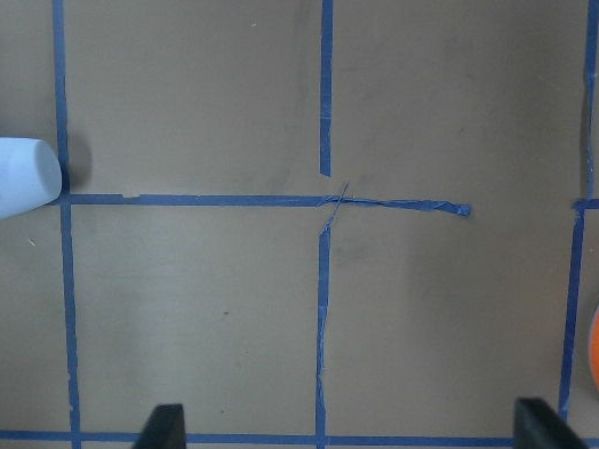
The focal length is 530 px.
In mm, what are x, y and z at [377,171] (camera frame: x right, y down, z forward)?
(73, -49, 492)

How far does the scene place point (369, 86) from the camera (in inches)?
18.95

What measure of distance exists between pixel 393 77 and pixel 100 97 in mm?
269

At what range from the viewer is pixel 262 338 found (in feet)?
1.695

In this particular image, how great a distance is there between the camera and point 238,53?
480mm

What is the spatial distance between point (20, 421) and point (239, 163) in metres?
0.342

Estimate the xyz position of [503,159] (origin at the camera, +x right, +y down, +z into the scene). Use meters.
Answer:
(0.188, -0.060, 0.488)

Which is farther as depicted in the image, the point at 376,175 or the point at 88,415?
the point at 88,415

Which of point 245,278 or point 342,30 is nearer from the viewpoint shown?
point 342,30

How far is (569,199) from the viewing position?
0.491 metres

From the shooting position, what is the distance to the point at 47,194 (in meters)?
0.460

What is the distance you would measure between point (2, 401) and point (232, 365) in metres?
0.235

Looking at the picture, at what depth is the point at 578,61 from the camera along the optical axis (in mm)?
474

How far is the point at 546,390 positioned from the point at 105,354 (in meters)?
0.434

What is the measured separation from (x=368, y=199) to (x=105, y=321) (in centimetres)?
28.0

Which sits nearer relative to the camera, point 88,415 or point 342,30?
point 342,30

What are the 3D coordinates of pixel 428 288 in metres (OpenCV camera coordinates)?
(0.123, 0.061, 0.506)

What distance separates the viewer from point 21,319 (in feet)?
1.708

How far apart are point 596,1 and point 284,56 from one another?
0.282 metres

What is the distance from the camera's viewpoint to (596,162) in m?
0.486

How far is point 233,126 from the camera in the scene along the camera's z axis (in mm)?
489
